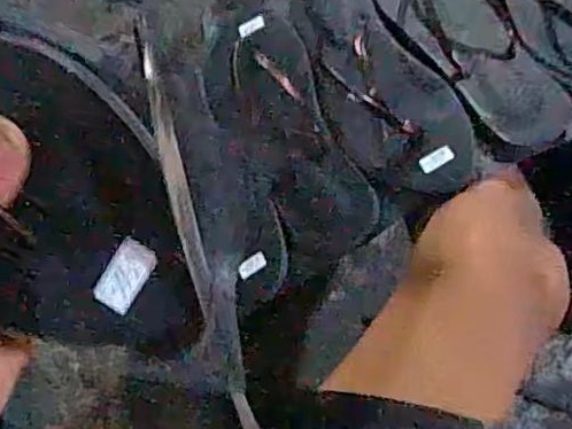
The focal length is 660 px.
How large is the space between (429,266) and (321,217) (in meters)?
0.097

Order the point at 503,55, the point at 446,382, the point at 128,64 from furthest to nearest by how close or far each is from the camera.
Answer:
the point at 128,64 → the point at 503,55 → the point at 446,382

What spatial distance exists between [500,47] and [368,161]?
140mm

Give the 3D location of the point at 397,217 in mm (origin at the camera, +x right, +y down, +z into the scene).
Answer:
(86, 2, 505)

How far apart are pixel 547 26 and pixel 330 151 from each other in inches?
8.05

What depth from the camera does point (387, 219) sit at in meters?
0.508

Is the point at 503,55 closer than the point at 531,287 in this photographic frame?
No

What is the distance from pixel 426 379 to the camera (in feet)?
1.502

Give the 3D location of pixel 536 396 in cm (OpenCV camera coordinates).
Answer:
(24.6, 17.9, 65.2)

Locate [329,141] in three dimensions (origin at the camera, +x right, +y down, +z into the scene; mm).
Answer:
(35, -60, 541)

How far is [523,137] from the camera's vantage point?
1.660 ft

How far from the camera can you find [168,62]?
2.060ft

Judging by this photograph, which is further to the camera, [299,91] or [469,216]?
[299,91]

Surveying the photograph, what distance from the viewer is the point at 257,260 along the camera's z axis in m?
0.530

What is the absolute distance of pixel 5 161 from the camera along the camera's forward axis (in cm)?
21.0

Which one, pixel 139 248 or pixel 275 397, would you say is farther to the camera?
pixel 275 397

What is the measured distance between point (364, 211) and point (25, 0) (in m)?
0.406

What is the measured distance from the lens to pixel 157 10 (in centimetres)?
65.5

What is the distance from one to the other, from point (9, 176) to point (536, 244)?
37.3 cm

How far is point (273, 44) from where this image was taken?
0.575 meters

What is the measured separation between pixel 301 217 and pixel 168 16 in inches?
10.62

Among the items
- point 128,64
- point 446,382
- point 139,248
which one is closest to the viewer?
point 139,248

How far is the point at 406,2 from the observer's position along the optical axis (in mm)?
559
